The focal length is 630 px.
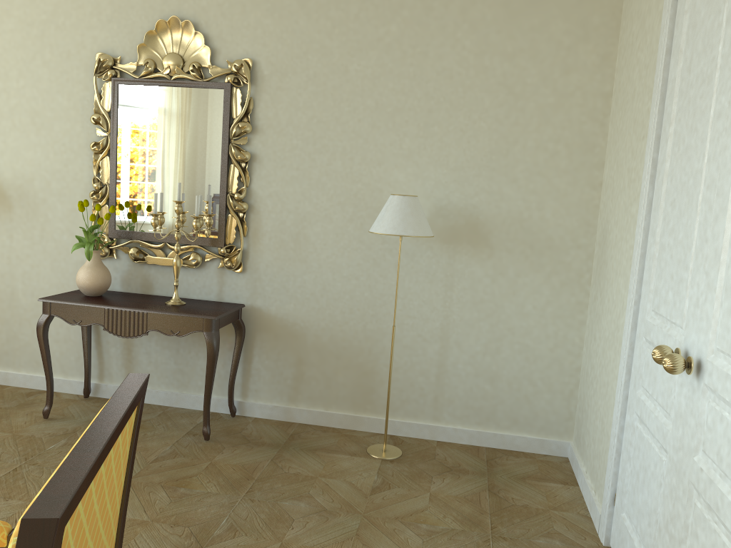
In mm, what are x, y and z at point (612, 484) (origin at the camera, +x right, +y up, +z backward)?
(1130, -967, -2901)

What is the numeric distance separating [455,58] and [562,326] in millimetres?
1755

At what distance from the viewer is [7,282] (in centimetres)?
447

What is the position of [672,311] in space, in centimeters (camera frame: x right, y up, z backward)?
(115, -14, -237)

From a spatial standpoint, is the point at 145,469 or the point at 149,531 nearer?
the point at 149,531

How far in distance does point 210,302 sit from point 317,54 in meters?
1.71

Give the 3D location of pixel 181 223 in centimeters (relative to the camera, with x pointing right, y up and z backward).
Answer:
(-121, 33, -416)

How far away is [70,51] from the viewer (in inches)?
166

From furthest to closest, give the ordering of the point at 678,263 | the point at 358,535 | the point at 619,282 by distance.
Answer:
the point at 619,282, the point at 358,535, the point at 678,263

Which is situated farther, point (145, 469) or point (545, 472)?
point (545, 472)

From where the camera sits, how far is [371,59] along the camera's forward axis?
390 centimetres

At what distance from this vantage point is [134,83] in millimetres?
4103

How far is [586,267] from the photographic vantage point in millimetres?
3828

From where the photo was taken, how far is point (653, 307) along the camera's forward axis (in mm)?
2597

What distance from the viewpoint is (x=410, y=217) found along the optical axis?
3.53 metres

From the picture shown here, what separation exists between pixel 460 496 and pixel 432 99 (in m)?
2.30

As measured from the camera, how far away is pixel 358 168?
3.98 m

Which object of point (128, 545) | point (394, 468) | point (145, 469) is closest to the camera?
point (128, 545)

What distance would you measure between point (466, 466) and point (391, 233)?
1.44 metres

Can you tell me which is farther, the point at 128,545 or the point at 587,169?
the point at 587,169

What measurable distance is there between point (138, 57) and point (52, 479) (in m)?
3.74

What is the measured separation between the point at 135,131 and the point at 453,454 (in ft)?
9.51

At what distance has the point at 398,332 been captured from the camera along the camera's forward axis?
13.3 feet
